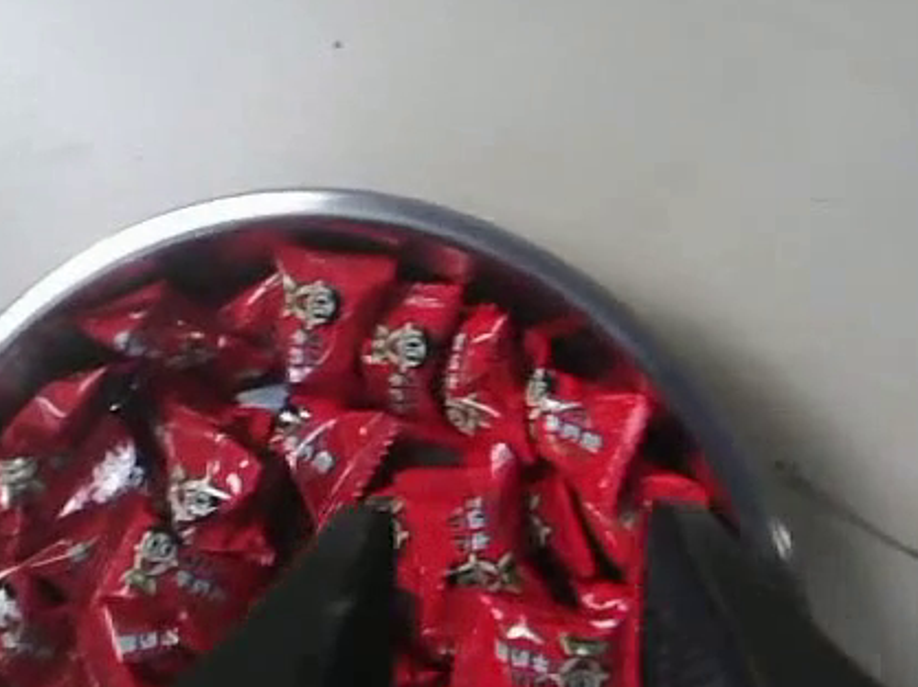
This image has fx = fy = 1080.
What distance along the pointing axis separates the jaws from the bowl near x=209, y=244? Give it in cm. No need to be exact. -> 15 cm
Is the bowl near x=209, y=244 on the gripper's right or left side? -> left
